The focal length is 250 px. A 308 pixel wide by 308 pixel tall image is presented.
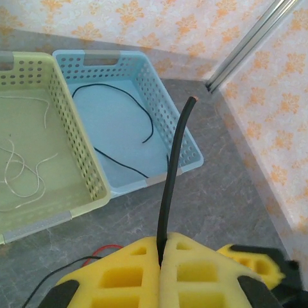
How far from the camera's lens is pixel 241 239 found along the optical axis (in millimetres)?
549

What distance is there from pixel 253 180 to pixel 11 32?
654 mm

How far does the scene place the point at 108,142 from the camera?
51.8 centimetres

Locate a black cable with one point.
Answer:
(174, 154)

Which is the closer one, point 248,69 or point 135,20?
point 135,20

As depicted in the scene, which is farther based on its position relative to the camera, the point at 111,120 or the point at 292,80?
the point at 292,80

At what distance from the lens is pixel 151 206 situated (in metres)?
0.495

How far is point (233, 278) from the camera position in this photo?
0.200 feet

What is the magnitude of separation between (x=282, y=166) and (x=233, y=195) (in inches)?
6.49

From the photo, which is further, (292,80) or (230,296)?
(292,80)

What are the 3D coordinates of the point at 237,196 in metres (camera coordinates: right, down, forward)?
(0.203, 0.103, 0.604)

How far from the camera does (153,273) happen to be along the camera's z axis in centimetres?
6.5

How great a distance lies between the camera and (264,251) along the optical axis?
183 millimetres

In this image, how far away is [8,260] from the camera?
0.359 metres

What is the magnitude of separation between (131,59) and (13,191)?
36.0 cm

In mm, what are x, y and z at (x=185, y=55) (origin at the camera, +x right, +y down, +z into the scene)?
(84, -258, 658)

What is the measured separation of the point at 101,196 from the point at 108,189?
2.4 cm

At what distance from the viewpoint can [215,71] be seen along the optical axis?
76.5 centimetres
